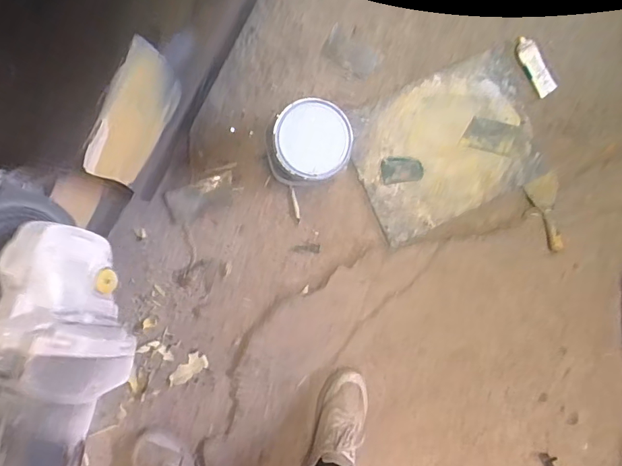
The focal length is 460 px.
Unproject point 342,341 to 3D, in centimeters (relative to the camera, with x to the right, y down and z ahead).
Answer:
(7.2, 24.6, 105.3)

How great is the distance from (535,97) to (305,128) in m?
0.61

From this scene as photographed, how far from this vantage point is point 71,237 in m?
0.27

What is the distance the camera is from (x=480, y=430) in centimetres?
111.2

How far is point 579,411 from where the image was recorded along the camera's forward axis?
1148 mm

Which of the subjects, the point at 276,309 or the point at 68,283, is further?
the point at 276,309

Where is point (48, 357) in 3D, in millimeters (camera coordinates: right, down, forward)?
(-128, 61, 226)

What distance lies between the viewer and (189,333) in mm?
1023

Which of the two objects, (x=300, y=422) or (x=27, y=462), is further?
(x=300, y=422)

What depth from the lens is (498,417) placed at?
111.4 centimetres

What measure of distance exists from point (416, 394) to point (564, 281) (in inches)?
17.73

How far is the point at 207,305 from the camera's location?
102.7 centimetres

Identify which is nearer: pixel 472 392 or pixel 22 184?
pixel 22 184

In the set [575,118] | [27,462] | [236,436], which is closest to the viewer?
[27,462]

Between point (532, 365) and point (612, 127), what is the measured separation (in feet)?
2.04

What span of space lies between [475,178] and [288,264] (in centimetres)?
48.8

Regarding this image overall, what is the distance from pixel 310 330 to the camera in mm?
1055

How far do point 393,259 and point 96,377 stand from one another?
88.2 cm

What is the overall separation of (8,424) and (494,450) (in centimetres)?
114.8

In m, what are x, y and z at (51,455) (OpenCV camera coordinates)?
(-0.133, 0.114, 0.238)

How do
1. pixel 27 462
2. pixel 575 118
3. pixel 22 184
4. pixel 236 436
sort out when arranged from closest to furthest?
pixel 27 462 < pixel 22 184 < pixel 236 436 < pixel 575 118

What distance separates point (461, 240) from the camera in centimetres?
108.9

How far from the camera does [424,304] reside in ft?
3.54
